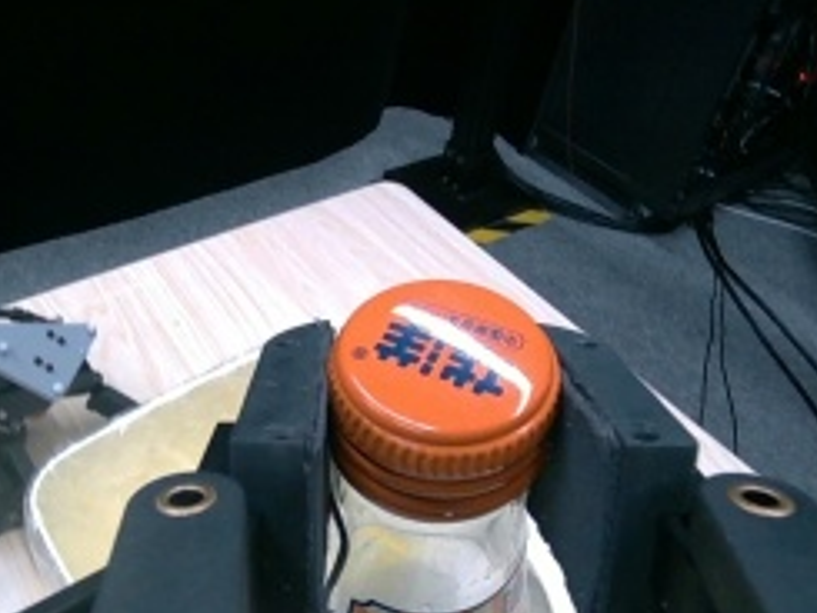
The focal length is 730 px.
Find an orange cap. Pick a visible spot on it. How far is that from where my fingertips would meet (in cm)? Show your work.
Where the fingertips would meet: pixel (422, 374), depth ≈ 11.2 cm
Orange cap: pixel (441, 364), depth ≈ 8.8 cm
Forward = object depth - fingertip depth = 8.8 - 11.2 = -2.4 cm
Right of the fingertips ≈ 0.0 cm
Down from the fingertips ≈ -0.3 cm
Straight-line distance = √(forward² + right² + down²) = √((-2.4)² + 0.0² + (-0.3)²) = 2.4 cm
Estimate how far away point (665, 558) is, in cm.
7.5
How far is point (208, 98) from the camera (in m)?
1.42
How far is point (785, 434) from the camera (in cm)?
139.9
